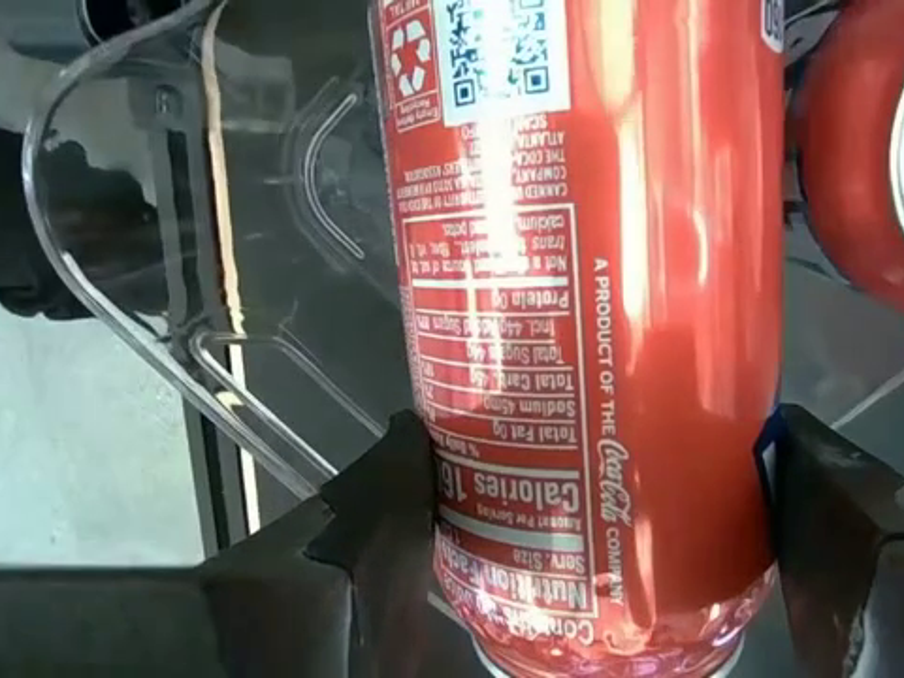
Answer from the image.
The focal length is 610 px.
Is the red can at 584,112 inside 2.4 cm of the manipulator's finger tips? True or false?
false

